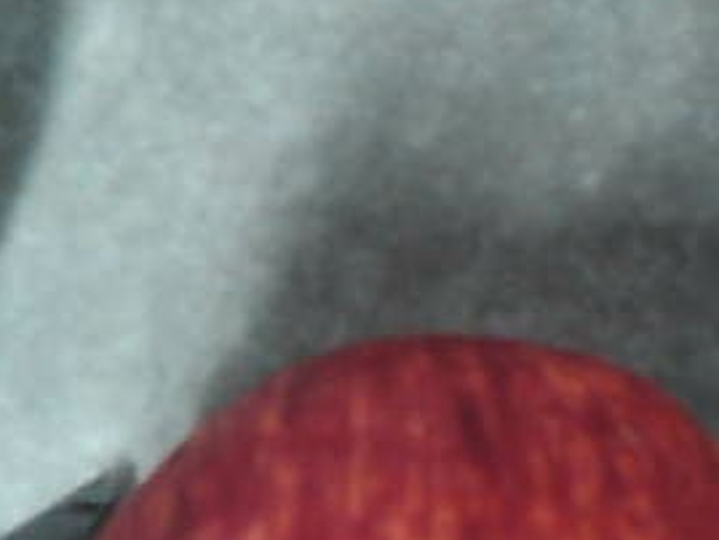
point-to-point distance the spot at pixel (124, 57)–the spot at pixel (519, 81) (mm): 46
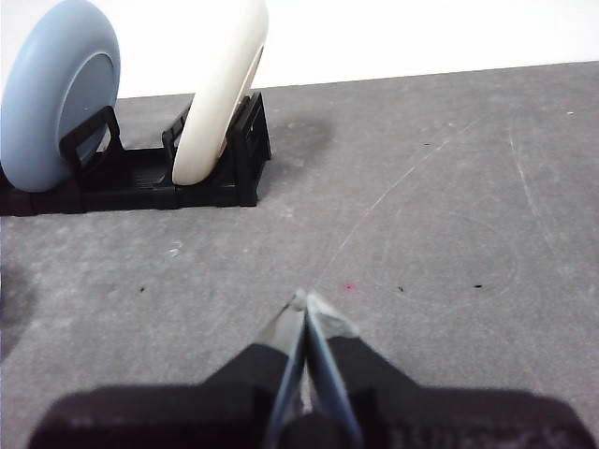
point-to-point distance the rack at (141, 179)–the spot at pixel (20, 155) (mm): 129
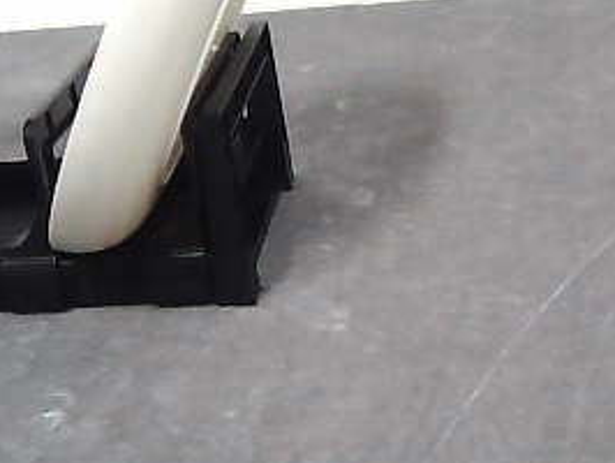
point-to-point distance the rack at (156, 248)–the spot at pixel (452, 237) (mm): 124
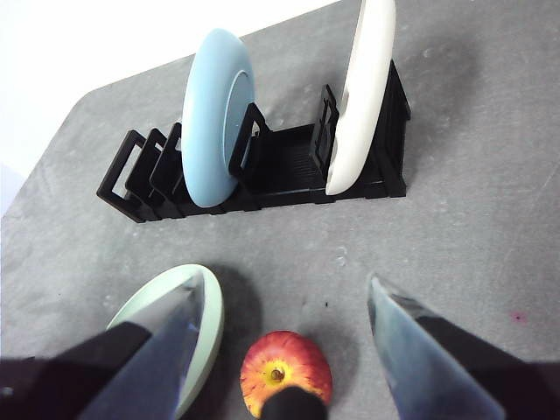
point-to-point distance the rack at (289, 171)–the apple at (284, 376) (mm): 259
